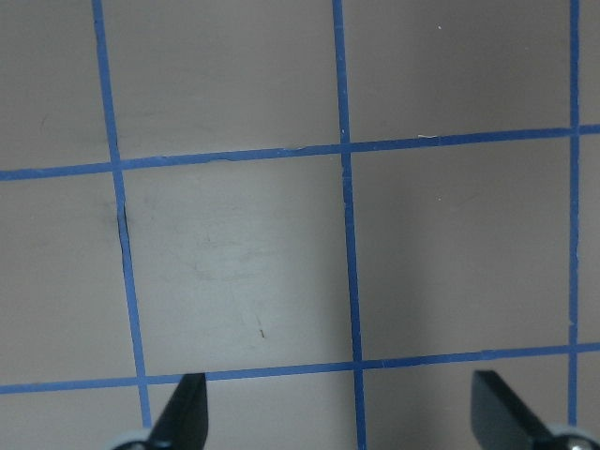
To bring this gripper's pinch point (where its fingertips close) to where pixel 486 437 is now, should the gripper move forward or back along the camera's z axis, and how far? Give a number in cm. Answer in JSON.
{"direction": "back", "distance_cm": 2.7}

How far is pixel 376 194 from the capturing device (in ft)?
1.51

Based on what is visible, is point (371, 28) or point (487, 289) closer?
point (371, 28)

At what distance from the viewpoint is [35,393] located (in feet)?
1.59

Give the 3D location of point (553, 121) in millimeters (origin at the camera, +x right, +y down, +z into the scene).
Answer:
(261, -108, 452)

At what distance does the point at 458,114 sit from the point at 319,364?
307 millimetres

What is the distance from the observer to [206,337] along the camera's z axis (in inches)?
18.81

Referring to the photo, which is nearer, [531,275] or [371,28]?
[371,28]

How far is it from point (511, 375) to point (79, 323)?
1.584 ft

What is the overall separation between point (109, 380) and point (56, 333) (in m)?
0.08

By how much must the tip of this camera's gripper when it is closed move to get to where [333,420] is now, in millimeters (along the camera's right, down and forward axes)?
(21, 163, 330)

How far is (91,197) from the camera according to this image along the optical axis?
0.46 metres

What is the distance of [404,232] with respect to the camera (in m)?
0.47

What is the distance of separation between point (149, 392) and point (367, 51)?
0.44 metres

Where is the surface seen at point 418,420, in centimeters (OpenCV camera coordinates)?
(13.0, 22.2, 49.1)

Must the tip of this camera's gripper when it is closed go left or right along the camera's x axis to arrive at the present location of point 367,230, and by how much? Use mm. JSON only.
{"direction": "right", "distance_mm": 57}

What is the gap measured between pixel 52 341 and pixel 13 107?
254 millimetres

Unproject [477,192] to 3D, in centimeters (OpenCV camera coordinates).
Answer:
(18.4, -3.4, 46.1)

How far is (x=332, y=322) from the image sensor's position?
0.48 meters

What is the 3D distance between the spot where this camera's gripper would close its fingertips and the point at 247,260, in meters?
0.32

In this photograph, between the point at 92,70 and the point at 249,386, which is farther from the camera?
the point at 249,386

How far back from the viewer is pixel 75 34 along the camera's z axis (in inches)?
17.25

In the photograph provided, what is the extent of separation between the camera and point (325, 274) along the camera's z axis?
1.542 feet

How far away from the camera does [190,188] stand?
1.503 feet

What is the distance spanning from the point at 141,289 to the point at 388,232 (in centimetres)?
27.5
